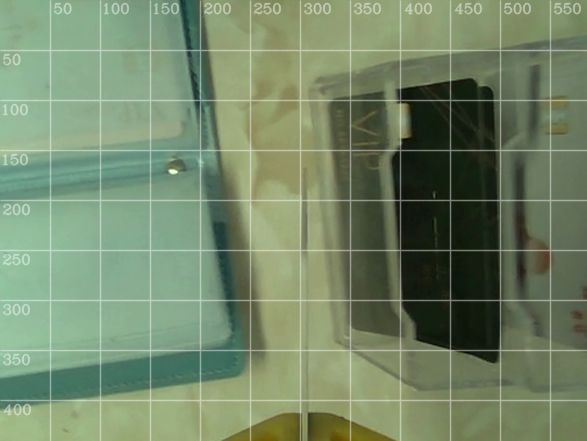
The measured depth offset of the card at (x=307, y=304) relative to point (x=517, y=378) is 47 mm.
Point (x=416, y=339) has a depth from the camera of 183 mm.
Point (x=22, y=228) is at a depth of 178 mm.
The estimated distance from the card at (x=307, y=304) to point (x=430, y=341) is 52 mm.
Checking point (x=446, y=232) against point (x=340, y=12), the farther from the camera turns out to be point (x=340, y=12).
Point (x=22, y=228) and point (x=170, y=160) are 54 mm apart.
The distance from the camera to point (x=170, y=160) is 190 mm.
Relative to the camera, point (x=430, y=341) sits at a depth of 179 mm.
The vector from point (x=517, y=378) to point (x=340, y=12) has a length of 139 mm.
